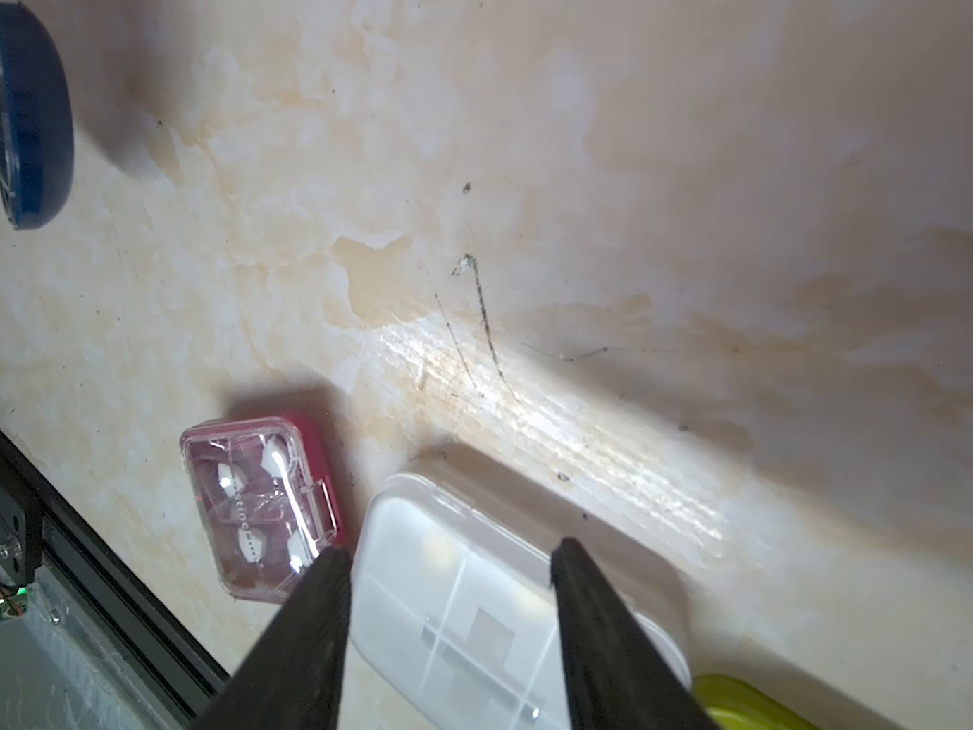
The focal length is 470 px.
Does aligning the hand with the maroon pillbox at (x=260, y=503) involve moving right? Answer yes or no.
no
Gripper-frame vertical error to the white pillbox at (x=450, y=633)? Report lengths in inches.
down: 2.3 inches
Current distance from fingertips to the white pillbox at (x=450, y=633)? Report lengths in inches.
2.5 inches
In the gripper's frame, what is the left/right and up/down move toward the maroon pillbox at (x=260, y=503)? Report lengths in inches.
left: 2.9 inches, down: 2.1 inches
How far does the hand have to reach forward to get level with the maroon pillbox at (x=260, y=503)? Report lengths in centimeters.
6.5 centimeters
